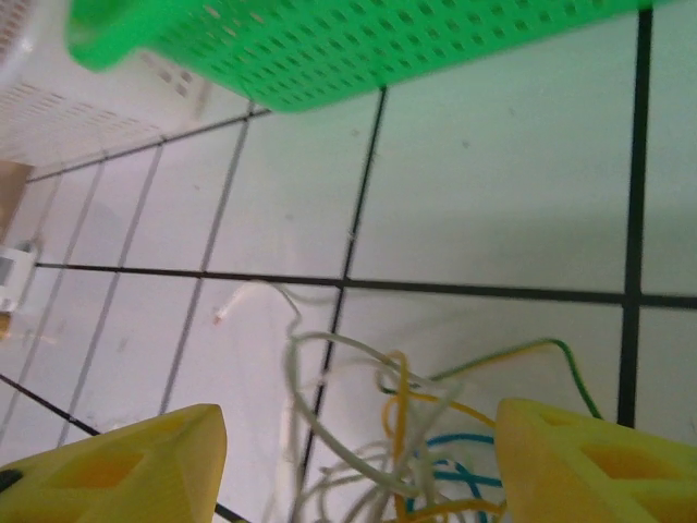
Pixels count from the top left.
measured fingertip distance to the green basket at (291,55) ... 13.8 cm
